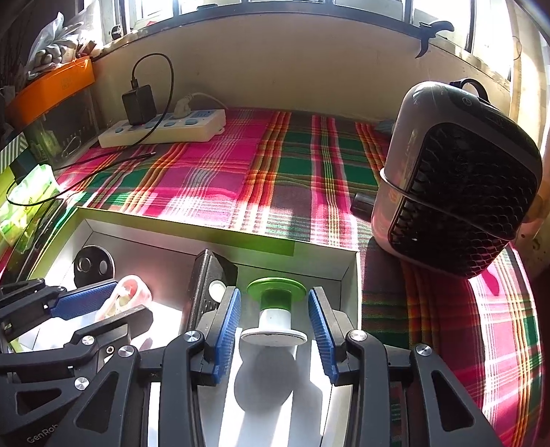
[request] the depth at the point at (342, 257)? Measure in inches.
[reply] 5 inches.
[request] the depth at the point at (277, 189)? Measure in inches.
[reply] 9 inches.
[request] the depth at the point at (209, 50)? Measure in inches.
[reply] 12 inches.
[request] the depth at the point at (129, 192)? Measure in inches.
[reply] 9 inches.
[request] the depth at the point at (89, 196)? Measure in inches.
[reply] 9 inches.
[request] the depth at the point at (128, 79)? Measure in inches.
[reply] 14 inches.
[request] Any idea how far the point at (209, 50) is from the point at (129, 192)? Measure in inches.
[reply] ~12 inches
[request] Compute the depth of the point at (450, 212) in camera coordinates. Measure in inches.
[reply] 4 inches or so.
